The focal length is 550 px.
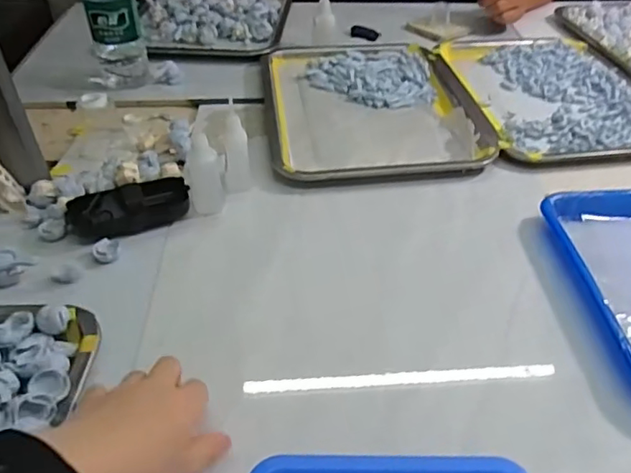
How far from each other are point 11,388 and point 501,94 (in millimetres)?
677

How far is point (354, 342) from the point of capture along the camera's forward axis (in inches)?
17.61

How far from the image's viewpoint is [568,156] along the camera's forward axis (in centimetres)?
63.5

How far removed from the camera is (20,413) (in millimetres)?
365

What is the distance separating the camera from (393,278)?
19.72 inches

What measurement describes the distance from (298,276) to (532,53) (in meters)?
0.596

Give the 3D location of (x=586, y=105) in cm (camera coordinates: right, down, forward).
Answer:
(37.2, -17.9, 73.8)

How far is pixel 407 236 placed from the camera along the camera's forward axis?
21.27 inches

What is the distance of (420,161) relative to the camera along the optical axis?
0.643 meters

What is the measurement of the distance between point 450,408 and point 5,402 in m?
0.294

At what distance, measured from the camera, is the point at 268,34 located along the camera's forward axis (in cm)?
91.6

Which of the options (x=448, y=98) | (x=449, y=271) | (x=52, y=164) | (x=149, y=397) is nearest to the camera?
(x=149, y=397)

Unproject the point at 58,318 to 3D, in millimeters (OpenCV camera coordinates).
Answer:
(-196, 63, 442)

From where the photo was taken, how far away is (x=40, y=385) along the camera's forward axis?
15.08 inches

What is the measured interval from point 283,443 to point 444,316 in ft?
0.571

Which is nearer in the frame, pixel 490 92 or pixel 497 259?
pixel 497 259

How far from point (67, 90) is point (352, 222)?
483 millimetres

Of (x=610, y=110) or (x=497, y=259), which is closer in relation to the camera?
(x=497, y=259)

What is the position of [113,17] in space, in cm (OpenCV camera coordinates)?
(-25.5, -27.9, 73.7)

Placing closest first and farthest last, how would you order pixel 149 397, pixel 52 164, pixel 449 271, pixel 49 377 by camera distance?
pixel 149 397, pixel 49 377, pixel 449 271, pixel 52 164

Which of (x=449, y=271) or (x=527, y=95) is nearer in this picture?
(x=449, y=271)

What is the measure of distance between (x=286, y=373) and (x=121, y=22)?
1.791ft

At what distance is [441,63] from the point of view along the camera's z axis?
2.700 ft
